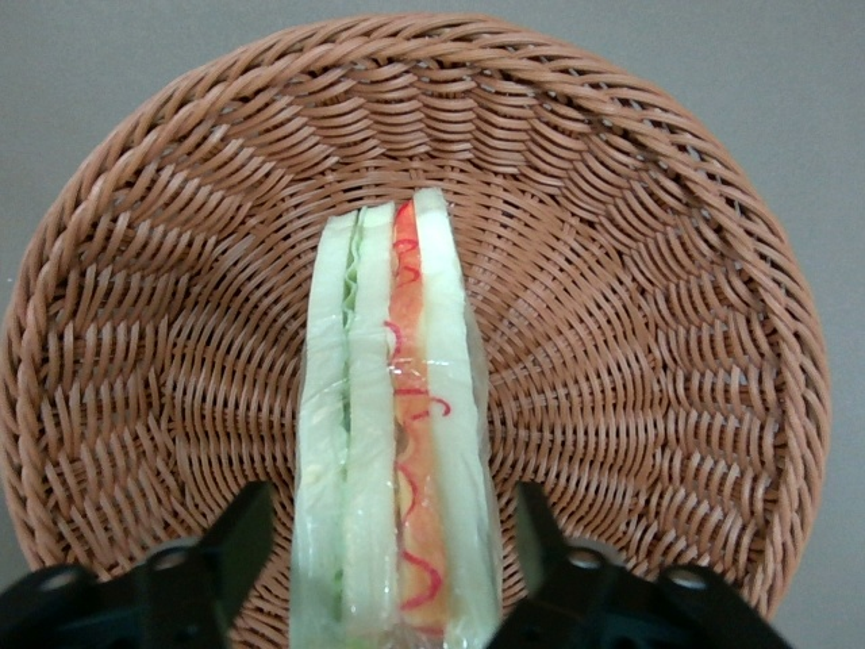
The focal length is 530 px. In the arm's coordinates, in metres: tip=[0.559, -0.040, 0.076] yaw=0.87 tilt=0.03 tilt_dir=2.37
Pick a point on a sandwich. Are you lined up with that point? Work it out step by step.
Sandwich: at (393, 433)
Spot straight below the gripper: (397, 499)
Offset right in the image ~ 0.000 m
Offset up in the image ~ 0.029 m
Image right, in the arm's axes = (cos(yaw), sin(yaw)) = (cos(0.87), sin(0.87)) = (0.645, 0.764)
Image up, in the arm's axes = (-sin(yaw), cos(yaw)) = (-0.764, 0.645)
Move = offset right * image right + offset up * image up = 0.000 * (0.645, 0.764) + 0.029 * (-0.764, 0.645) = (-0.022, 0.019) m
Target = tip + move = (0.559, -0.040) + (-0.022, 0.019) = (0.537, -0.021) m
Distance to move = sqrt((-0.022)**2 + 0.019**2) = 0.029 m
Lined up (within 0.02 m)? 0.029 >= 0.02, so no
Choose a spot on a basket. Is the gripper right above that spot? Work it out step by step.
Basket: at (649, 269)
Spot straight below the gripper: (397, 499)
Offset right in the image ~ 0.099 m
Offset up in the image ~ 0.069 m
Image right, in the arm's axes = (cos(yaw), sin(yaw)) = (cos(0.87), sin(0.87)) = (0.645, 0.764)
Image up, in the arm's axes = (-sin(yaw), cos(yaw)) = (-0.764, 0.645)
Move = offset right * image right + offset up * image up = 0.099 * (0.645, 0.764) + 0.069 * (-0.764, 0.645) = (0.011, 0.120) m
Target = tip + move = (0.559, -0.040) + (0.011, 0.120) = (0.570, 0.080) m
Distance to move = sqrt(0.011**2 + 0.120**2) = 0.121 m
Lined up (within 0.02 m)? 0.121 >= 0.02, so no
